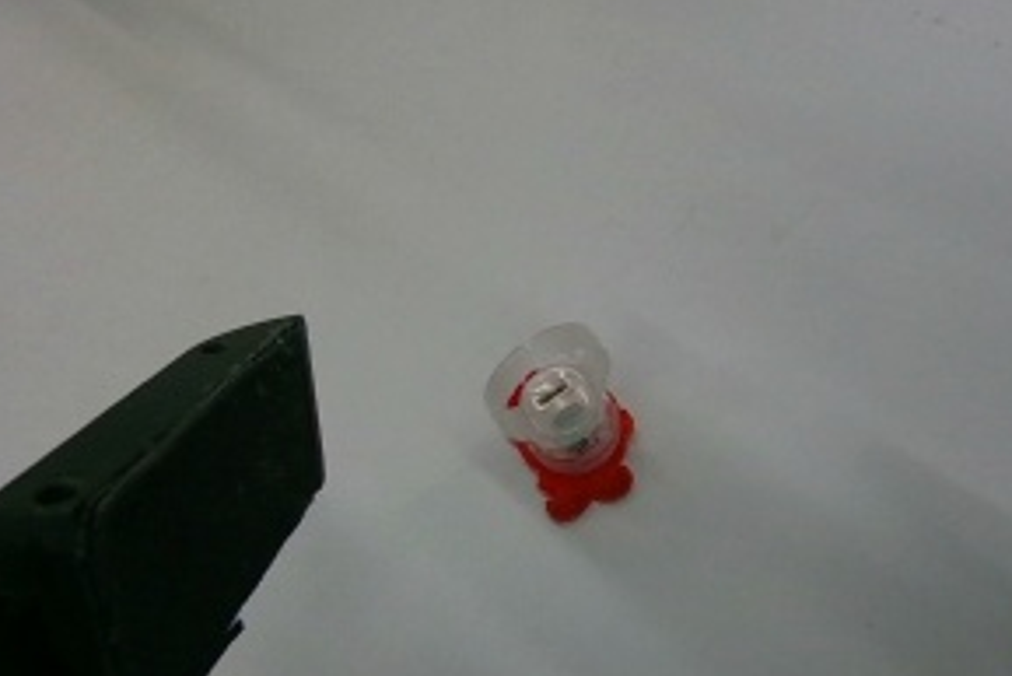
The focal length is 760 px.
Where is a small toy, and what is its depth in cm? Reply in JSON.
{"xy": [562, 418], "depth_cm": 12.2}
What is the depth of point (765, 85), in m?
0.175
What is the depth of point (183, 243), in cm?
17.2
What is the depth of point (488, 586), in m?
0.121
